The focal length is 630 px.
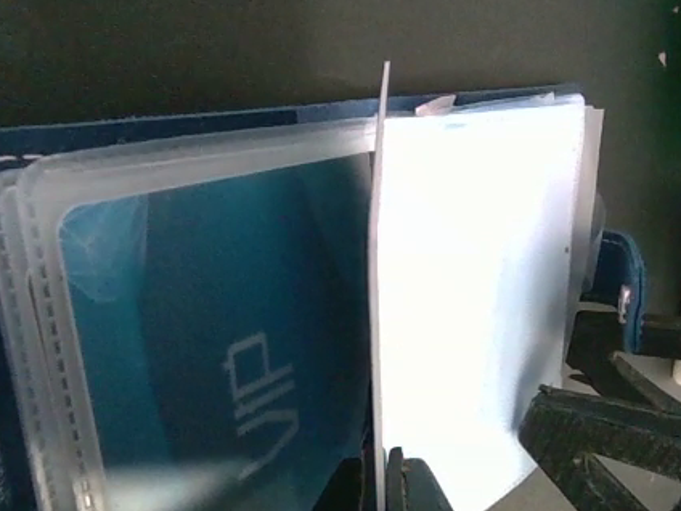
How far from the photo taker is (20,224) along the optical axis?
66 mm

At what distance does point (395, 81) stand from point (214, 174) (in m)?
0.051

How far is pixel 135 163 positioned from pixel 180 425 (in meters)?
0.034

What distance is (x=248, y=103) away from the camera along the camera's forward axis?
0.096m

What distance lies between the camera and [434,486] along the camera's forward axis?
7.8 centimetres

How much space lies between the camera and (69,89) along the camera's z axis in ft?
0.255

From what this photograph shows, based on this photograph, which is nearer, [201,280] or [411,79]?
[201,280]

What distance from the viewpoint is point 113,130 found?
8.1 cm

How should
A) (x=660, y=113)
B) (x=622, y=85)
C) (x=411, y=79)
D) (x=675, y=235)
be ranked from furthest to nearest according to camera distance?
(x=675, y=235) > (x=660, y=113) > (x=622, y=85) > (x=411, y=79)

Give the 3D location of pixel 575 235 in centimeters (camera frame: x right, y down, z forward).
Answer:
(5.9, -0.5, 15.5)

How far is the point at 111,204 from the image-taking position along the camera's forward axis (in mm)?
71

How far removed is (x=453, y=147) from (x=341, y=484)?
65 millimetres

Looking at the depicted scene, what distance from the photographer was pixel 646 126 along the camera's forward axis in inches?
8.16

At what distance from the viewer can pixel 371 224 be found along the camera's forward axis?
101 millimetres

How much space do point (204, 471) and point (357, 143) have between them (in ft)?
0.174

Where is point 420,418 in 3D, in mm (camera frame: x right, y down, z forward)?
(16, 33, 126)

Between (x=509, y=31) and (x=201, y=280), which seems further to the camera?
(x=509, y=31)

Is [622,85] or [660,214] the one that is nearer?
[622,85]

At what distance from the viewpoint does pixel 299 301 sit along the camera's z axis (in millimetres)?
94

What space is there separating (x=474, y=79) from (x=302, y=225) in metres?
0.064

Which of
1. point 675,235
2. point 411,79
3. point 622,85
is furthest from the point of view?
point 675,235

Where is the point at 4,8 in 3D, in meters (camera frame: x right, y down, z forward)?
(-0.037, -0.027, 0.071)

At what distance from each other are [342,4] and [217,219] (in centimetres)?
4.7
